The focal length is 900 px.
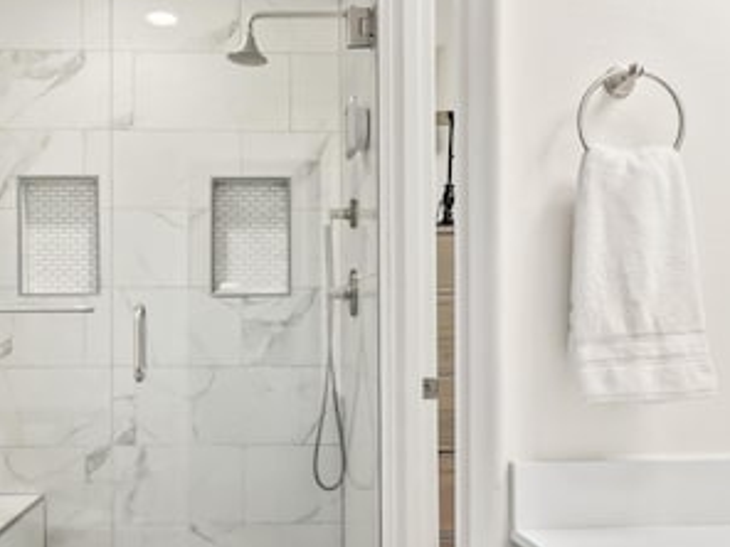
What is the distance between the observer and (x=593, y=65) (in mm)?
1500

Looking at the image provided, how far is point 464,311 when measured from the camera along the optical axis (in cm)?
150

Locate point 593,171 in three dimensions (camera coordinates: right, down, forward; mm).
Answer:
(340, -152, 1415)

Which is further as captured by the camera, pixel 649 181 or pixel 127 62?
pixel 127 62

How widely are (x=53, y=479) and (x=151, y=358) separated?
514 mm

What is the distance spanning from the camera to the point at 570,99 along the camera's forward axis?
1486 millimetres

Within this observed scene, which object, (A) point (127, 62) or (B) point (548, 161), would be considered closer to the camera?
(B) point (548, 161)

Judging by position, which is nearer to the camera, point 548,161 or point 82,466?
point 548,161

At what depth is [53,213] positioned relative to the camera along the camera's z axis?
2863 mm

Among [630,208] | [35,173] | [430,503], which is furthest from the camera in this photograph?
[35,173]

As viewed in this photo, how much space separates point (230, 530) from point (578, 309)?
175cm

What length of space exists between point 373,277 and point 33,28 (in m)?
1.43

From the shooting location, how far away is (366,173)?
2.68m

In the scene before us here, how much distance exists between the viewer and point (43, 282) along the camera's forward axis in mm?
2824

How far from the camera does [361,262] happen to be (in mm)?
2711

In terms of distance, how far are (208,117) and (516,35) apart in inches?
63.5

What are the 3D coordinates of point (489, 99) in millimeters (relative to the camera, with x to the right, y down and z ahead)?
(190, -269, 1453)

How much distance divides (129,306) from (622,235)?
1.83 meters

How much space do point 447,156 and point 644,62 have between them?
191 centimetres

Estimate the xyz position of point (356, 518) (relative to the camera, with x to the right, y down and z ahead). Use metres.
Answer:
(-0.03, 0.75, 2.71)

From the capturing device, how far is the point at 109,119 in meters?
2.89

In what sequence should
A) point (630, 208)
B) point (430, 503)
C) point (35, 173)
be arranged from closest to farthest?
point (630, 208) → point (430, 503) → point (35, 173)

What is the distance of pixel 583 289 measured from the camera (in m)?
1.40
